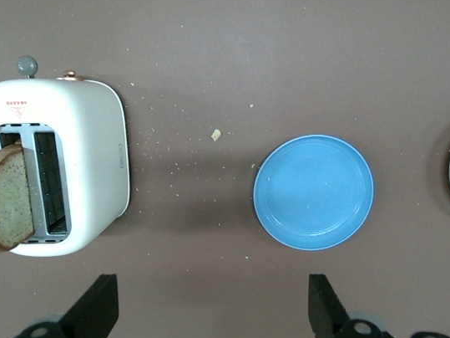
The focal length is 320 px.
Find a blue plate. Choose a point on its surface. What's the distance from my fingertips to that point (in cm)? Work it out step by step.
Where the fingertips would meet: at (214, 281), depth ≈ 16.4 cm
Blue plate: at (312, 197), depth ≈ 55.5 cm
Ahead = object depth − fingertip depth = 55.5 − 16.4 = 39.1 cm
Right of the fingertips ≈ 14.4 cm
Down from the fingertips ≈ 0.4 cm
Distance = √(ahead² + right² + down²) = √(39.1² + 14.4² + 0.4²) = 41.7 cm
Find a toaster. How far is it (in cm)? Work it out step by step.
Location: (66, 119)
Opposite edges: (44, 79), (64, 254)
Size in pixels = √((64 − 44)² + (254 − 79)²) = 176 px
Physical size ≈ 21.6 cm
Distance = focal length × physical size / size in pixels = 320 × 21.6 / 176 = 39.3 cm
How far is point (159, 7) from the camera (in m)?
0.50
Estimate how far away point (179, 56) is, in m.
0.52
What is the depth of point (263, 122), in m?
0.54
